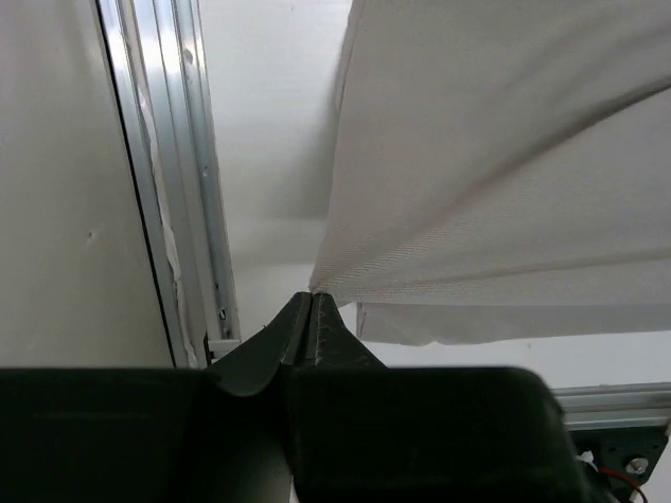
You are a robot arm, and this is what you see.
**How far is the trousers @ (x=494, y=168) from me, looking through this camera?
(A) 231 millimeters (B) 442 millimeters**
(A)

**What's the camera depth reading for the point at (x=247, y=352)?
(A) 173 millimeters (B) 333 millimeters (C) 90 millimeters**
(C)

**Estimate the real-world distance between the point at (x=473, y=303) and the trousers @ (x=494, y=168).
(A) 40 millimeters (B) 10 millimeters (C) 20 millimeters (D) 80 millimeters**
(D)

